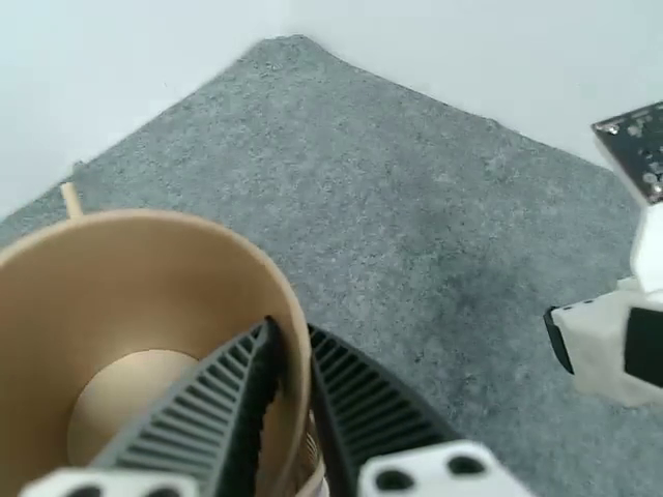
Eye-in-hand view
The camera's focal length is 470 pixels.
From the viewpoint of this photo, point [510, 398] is 27.7 cm away.
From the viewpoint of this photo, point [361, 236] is 36.7 cm away.
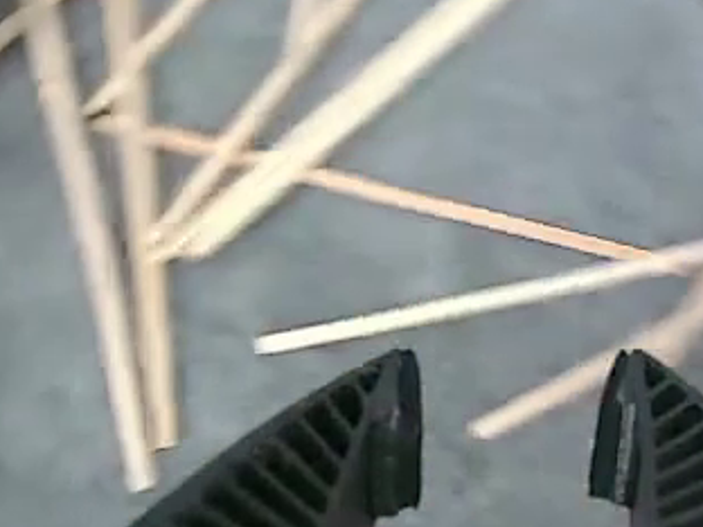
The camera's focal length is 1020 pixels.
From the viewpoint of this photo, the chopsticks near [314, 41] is 35.1 cm away.
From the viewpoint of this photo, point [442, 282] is 34.0 cm away.
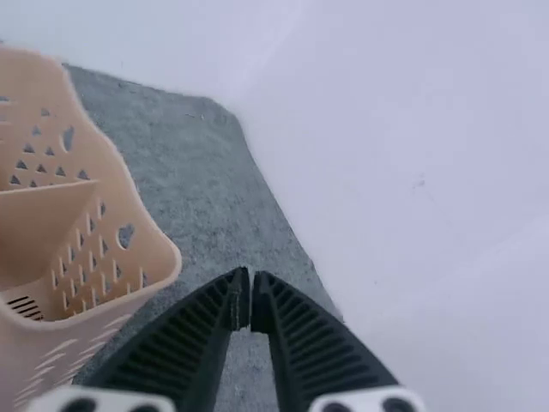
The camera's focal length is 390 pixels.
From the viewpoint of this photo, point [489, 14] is 43.7 cm away.
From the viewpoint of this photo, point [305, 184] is 62.4 cm away.
